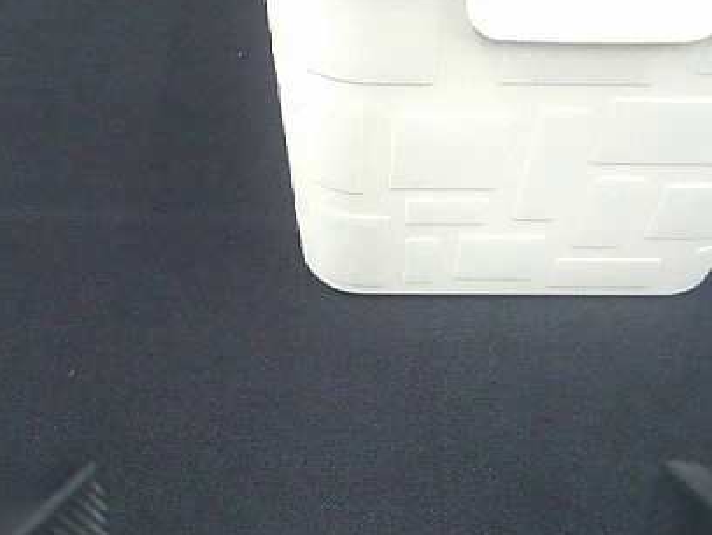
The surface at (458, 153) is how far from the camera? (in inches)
around 14.3 inches
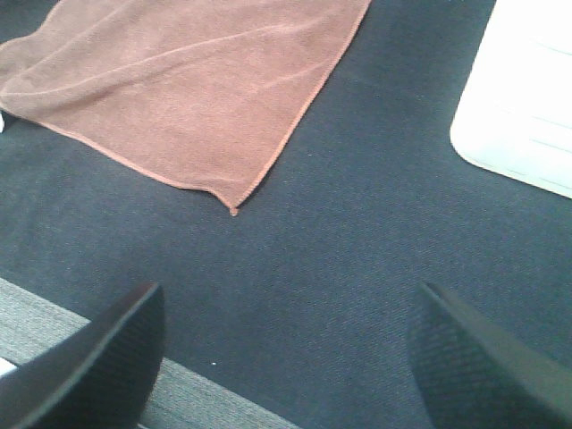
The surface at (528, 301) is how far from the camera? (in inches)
around 13.3 inches
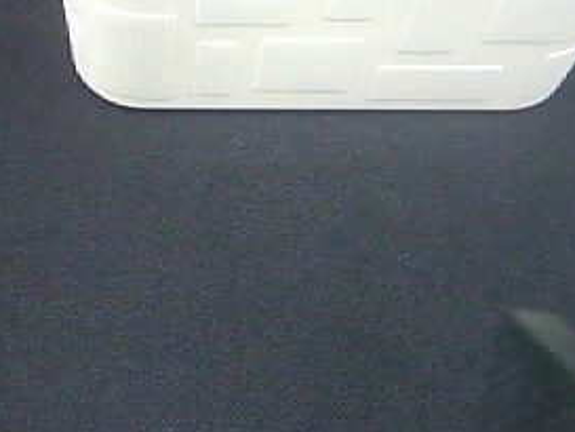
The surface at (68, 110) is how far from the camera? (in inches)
around 17.3 inches
